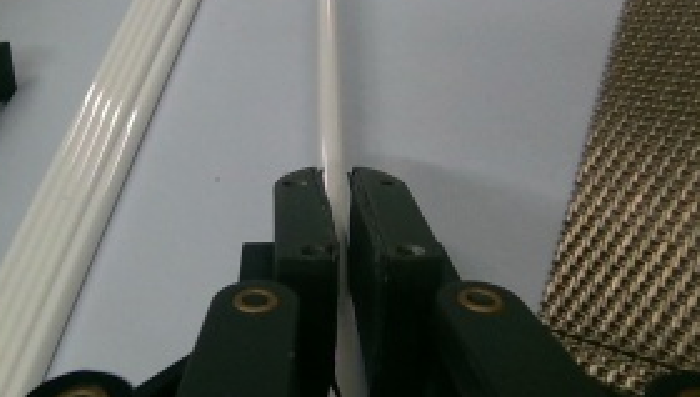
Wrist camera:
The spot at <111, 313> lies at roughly 14.0 centimetres from the camera.
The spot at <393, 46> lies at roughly 13.6 centimetres from the camera.
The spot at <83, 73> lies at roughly 18.7 centimetres from the camera.
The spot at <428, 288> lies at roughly 7.5 centimetres from the camera.
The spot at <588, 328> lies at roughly 9.7 centimetres from the camera.
